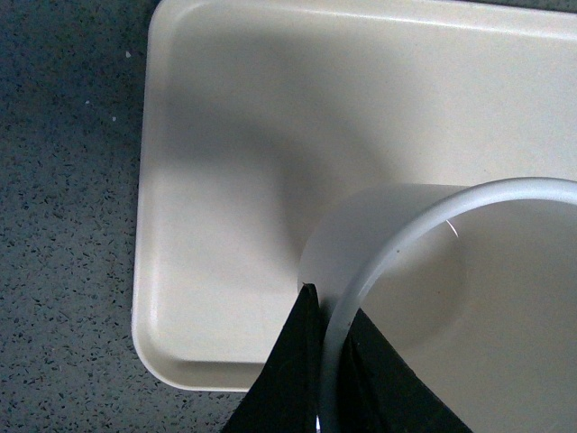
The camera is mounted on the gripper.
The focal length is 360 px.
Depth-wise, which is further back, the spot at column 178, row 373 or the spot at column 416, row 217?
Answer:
The spot at column 178, row 373 is the farther one.
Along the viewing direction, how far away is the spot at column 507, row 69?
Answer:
Depth: 20.2 cm.
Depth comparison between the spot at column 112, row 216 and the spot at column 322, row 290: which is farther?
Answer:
The spot at column 112, row 216, I'd say.
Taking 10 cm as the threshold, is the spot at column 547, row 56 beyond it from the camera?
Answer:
yes
